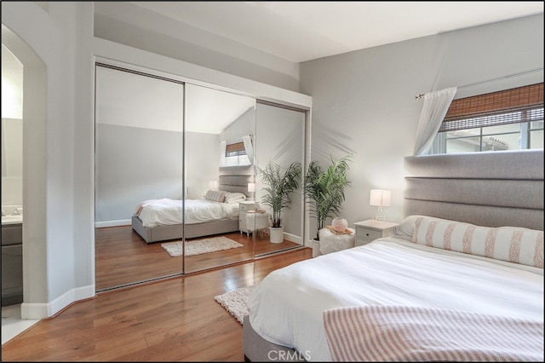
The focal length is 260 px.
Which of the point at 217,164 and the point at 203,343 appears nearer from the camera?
the point at 203,343

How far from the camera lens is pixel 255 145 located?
3559mm

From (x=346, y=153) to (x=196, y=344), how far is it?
238 centimetres

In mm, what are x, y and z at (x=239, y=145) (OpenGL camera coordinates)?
(-426, 470, -3420)

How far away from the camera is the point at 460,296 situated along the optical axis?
116 centimetres

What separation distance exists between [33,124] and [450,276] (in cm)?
208

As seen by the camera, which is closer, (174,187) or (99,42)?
(99,42)

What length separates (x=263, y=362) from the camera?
3.39ft

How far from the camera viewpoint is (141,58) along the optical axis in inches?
98.0

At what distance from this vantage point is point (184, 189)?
118 inches

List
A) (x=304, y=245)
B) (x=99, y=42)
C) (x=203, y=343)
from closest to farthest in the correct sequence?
(x=203, y=343) < (x=99, y=42) < (x=304, y=245)

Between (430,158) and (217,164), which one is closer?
(430,158)

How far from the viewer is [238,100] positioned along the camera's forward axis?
3.38 meters

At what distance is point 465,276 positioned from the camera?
133 centimetres

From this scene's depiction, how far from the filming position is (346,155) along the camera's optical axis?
2.90m

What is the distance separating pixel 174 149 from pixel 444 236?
2608 mm

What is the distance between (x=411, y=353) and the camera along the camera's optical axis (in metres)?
0.76

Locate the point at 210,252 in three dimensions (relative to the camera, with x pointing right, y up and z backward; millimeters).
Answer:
(-759, -874, -3234)

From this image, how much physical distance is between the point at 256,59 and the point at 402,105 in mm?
1426

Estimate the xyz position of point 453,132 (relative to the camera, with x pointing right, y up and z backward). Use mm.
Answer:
(918, 248, -1335)

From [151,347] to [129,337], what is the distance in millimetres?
855

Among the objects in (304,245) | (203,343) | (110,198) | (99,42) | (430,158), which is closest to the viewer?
(203,343)

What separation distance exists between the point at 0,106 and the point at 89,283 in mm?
2280
